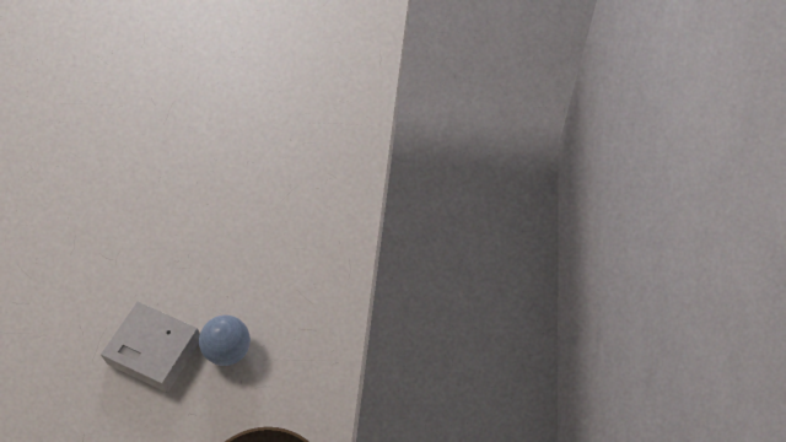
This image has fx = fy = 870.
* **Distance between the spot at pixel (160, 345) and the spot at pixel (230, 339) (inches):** 3.0
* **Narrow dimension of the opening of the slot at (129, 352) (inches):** 0.4
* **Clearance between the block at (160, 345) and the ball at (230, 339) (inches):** 0.3
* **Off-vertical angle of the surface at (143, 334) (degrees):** 90
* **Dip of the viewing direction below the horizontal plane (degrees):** 58
